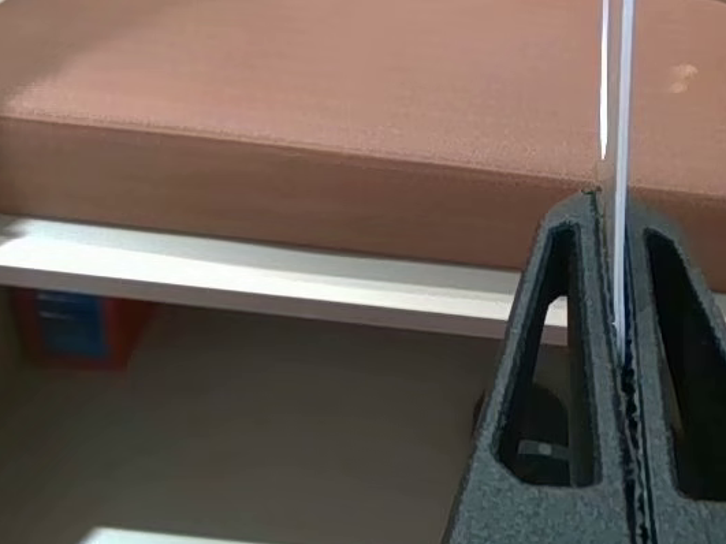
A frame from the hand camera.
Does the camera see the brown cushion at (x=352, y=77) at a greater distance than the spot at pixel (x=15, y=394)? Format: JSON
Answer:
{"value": false}
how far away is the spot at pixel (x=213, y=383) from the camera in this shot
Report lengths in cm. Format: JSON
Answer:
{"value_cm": 102.4}
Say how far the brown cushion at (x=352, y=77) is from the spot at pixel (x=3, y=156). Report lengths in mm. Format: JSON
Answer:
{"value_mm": 252}
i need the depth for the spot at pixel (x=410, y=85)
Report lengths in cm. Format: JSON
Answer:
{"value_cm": 68.5}
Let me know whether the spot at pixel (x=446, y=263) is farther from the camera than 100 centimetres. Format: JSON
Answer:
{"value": false}
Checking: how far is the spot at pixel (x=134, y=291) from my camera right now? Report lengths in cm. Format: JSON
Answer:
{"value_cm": 64.4}
